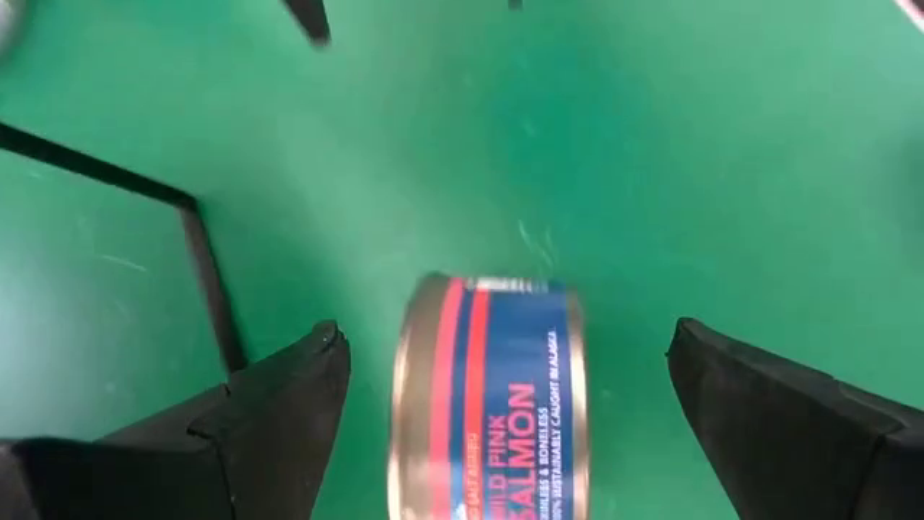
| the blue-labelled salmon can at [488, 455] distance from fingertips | 1 in |
